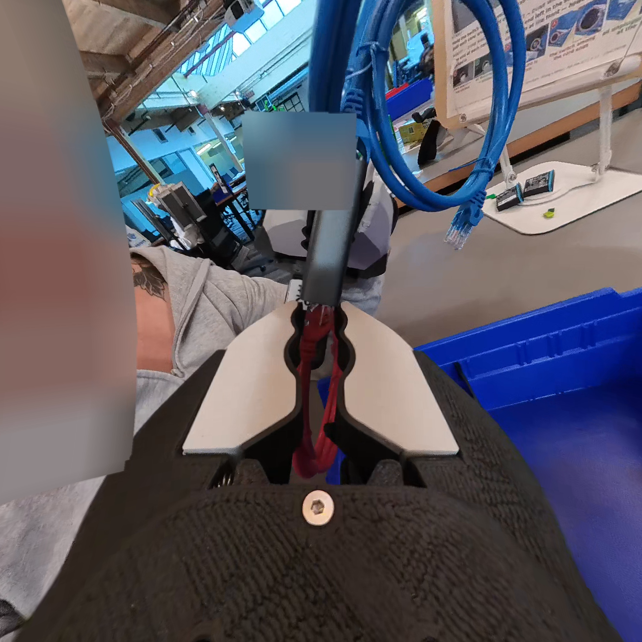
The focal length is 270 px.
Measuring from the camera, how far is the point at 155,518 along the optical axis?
0.168 feet

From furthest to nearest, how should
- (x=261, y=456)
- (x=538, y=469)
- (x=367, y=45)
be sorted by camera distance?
(x=538, y=469) → (x=367, y=45) → (x=261, y=456)

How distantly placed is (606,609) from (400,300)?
0.367 meters

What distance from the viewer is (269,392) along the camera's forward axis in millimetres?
78

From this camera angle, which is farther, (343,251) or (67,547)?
(67,547)

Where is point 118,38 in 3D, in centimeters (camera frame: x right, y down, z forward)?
(-312.3, -436.8, 416.1)

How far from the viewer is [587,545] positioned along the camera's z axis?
18.2cm

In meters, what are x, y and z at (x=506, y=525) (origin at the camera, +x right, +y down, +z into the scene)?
(0.035, 0.039, 0.051)

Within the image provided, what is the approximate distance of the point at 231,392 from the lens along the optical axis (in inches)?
3.10

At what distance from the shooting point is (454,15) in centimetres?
42.8

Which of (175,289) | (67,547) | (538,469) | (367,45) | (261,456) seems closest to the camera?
(261,456)

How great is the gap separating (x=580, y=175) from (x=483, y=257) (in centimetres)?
23.1

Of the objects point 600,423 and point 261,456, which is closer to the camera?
point 261,456

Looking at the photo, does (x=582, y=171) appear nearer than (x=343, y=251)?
No

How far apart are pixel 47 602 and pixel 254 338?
0.071m

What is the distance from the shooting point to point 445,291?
1.396ft

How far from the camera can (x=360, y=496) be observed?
52 millimetres

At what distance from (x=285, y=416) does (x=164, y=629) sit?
0.132 feet

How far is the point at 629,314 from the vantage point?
202 millimetres

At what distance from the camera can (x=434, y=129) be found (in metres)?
0.711

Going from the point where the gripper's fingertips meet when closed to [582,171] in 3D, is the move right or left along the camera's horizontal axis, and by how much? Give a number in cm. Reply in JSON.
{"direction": "right", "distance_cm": 45.1}

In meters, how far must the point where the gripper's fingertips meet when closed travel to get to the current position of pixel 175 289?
0.257

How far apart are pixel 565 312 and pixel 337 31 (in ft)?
0.775

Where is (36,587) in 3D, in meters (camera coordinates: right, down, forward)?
(-0.183, 0.172, 0.173)

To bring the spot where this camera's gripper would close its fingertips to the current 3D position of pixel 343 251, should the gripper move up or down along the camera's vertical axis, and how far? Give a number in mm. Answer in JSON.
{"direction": "up", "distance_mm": 20}

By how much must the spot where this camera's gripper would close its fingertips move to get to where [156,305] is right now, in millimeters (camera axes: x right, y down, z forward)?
(-203, -12, 189)

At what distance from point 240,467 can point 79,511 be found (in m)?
0.243
